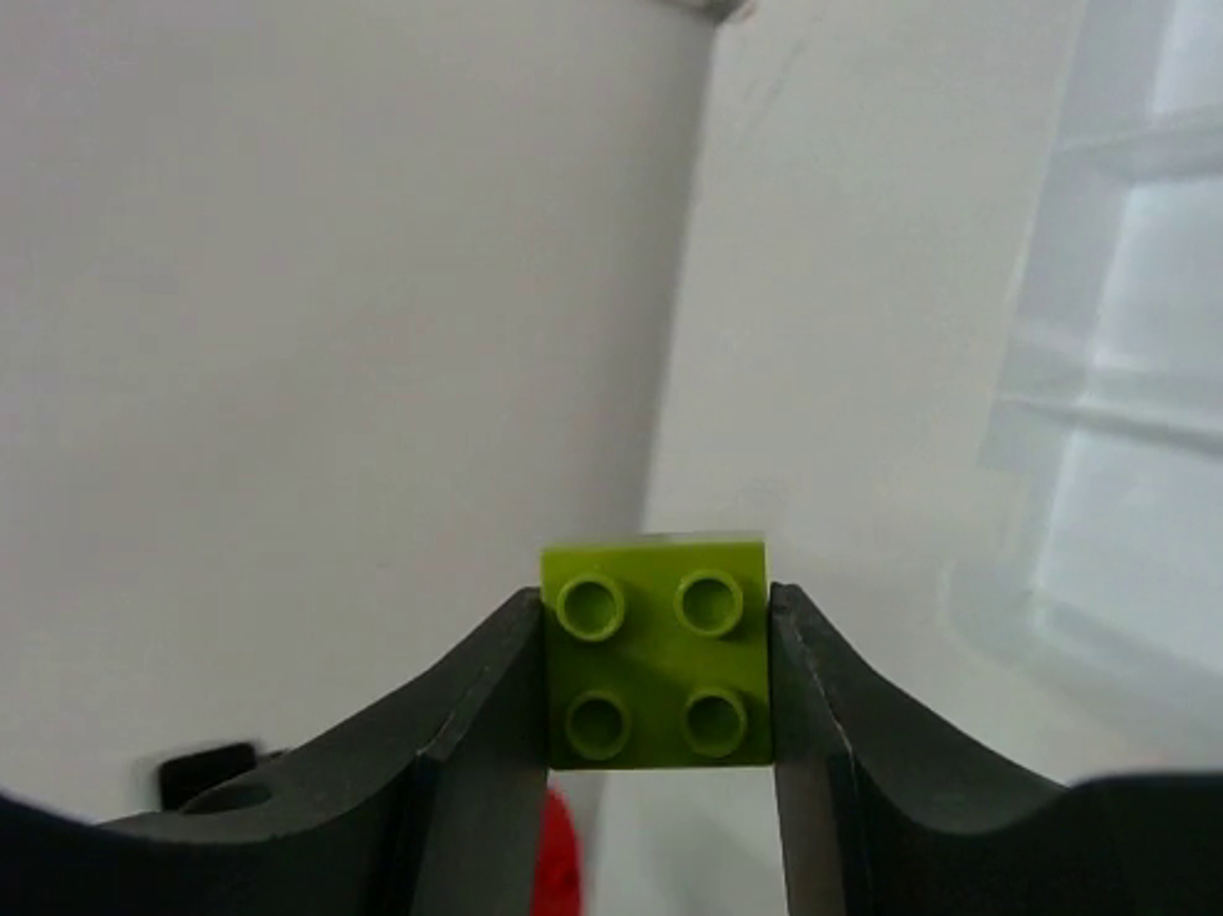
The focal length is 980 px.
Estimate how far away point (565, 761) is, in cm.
13.6
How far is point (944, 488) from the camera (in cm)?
38.5
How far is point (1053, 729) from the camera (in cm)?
31.5
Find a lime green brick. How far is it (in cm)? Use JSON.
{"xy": [657, 669], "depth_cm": 13.7}
